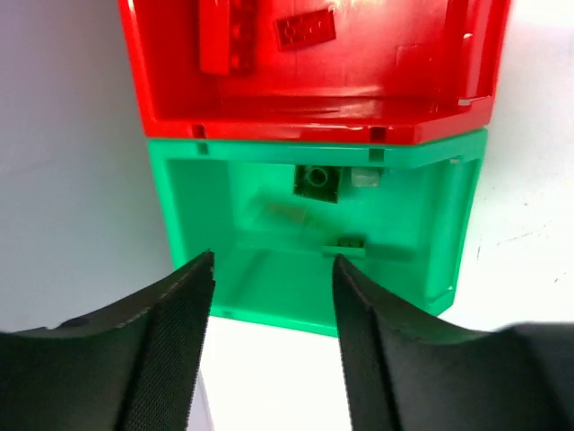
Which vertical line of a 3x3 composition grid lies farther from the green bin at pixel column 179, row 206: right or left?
right
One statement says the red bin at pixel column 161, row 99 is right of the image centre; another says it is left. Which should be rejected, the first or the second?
the first
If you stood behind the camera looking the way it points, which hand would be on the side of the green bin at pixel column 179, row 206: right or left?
left
